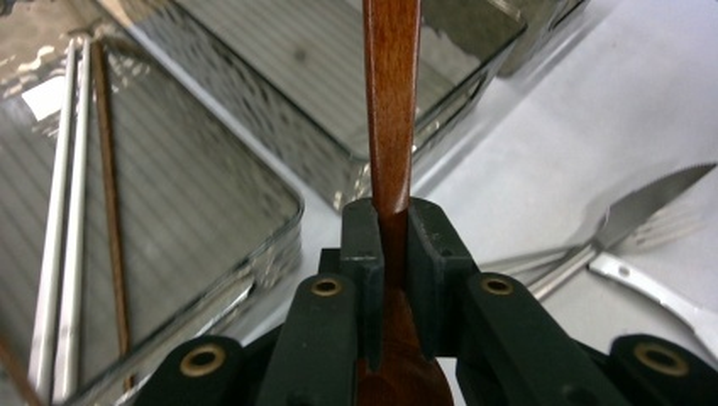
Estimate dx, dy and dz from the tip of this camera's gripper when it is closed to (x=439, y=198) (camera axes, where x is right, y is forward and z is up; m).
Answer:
(0.046, 0.141, 0.011)

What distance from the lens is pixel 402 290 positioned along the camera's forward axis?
9.6 cm

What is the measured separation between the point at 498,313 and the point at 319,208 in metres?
0.19

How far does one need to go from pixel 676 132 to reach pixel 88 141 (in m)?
0.45

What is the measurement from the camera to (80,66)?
0.867 ft

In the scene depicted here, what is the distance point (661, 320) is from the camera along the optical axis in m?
0.24

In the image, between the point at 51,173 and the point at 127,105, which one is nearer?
the point at 51,173

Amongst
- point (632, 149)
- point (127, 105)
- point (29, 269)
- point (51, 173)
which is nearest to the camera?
point (29, 269)

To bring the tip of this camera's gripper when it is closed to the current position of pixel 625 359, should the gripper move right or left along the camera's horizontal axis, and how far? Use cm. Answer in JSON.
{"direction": "right", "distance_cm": 3.0}

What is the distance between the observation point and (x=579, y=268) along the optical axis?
24.1 centimetres

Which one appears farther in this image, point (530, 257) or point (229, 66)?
point (530, 257)

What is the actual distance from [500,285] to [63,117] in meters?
0.29

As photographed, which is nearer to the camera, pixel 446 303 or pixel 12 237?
pixel 446 303

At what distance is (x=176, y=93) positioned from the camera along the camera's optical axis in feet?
0.85

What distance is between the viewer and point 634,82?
1.068ft

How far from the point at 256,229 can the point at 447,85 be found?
188 millimetres

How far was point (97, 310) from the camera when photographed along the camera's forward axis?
201 mm

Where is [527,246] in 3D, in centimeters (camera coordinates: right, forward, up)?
(11.4, 24.7, -2.9)

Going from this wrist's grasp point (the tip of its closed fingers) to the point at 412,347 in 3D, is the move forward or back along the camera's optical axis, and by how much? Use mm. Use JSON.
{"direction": "back", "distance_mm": 20}

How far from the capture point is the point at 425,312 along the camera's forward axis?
0.08 meters

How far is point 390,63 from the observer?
8.1cm

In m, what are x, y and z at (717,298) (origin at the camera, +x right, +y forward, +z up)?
(0.242, 0.247, -0.064)

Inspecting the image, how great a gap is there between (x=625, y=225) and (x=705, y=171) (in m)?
0.08

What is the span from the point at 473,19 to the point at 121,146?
0.828 ft

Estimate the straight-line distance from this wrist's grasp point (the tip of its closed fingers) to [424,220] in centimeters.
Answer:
2.6

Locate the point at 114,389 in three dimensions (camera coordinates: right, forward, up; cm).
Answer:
(-9.3, 13.8, -7.1)

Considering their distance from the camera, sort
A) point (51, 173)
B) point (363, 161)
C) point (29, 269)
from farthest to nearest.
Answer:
point (51, 173)
point (29, 269)
point (363, 161)
